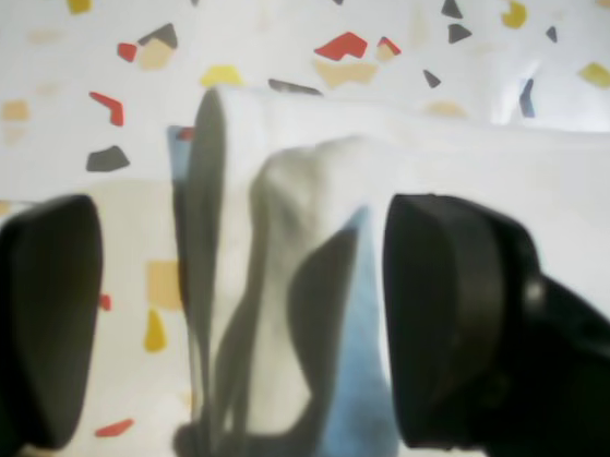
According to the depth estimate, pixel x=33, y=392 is 7.7 centimetres from the camera.
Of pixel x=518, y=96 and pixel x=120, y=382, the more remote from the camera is pixel x=518, y=96.
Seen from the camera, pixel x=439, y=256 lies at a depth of 8.2 centimetres.
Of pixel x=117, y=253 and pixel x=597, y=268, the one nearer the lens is pixel x=117, y=253.
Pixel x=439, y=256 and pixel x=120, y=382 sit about 8.3 centimetres from each other.
